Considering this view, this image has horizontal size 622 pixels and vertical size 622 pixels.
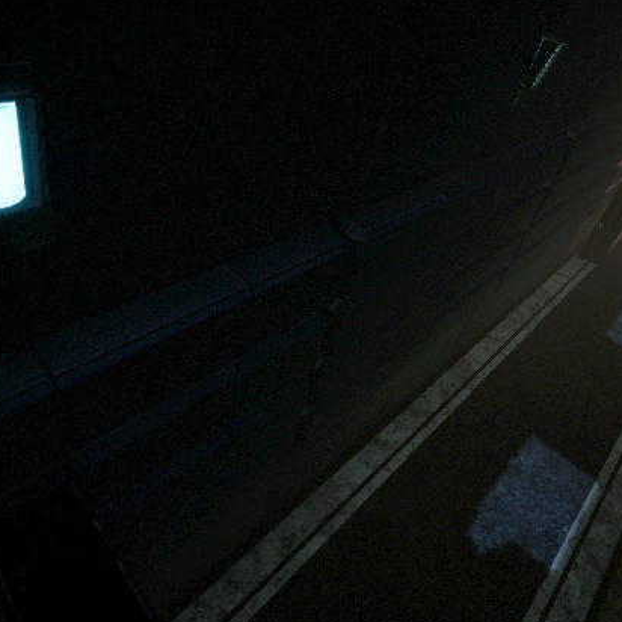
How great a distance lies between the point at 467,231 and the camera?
6.99 m

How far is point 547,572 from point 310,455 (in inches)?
179

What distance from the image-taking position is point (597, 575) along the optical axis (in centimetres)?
907

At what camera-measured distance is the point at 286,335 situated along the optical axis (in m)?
4.75

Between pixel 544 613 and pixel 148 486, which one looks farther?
pixel 544 613

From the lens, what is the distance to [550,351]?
13.3 metres

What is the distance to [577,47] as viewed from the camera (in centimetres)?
638

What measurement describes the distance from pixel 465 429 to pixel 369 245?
289 inches

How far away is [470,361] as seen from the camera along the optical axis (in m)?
12.4

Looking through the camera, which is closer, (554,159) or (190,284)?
(190,284)

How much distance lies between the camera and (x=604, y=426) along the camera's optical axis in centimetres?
1164

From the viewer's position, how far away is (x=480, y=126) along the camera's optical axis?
557 centimetres

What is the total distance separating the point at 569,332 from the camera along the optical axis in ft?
45.9

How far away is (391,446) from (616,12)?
8250mm

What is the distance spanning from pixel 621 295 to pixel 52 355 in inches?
688

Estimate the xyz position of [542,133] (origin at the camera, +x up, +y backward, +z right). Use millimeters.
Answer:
(2790, -7424, 3618)

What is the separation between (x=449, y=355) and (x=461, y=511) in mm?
3643

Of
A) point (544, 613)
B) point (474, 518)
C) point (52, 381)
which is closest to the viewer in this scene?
point (52, 381)

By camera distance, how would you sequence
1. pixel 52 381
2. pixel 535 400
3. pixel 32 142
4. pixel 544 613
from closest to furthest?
1. pixel 32 142
2. pixel 52 381
3. pixel 544 613
4. pixel 535 400

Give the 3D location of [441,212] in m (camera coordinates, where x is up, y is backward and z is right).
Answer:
(1.18, -5.63, 1.53)

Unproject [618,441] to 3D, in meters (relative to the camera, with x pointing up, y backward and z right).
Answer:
(-2.81, -11.38, 6.78)

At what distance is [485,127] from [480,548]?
280 inches
